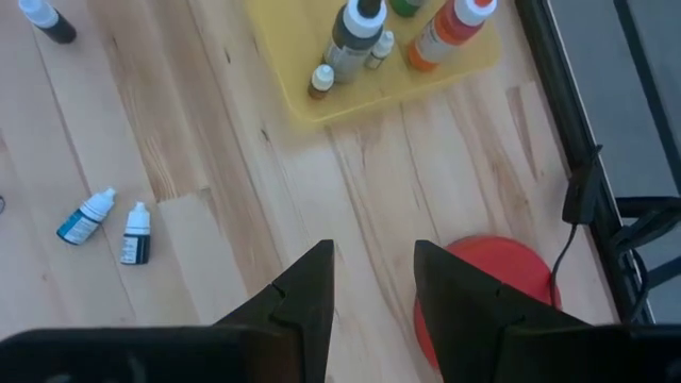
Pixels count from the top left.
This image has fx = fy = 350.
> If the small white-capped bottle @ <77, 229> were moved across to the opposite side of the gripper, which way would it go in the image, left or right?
right
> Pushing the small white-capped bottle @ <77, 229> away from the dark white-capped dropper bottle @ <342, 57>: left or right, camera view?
left
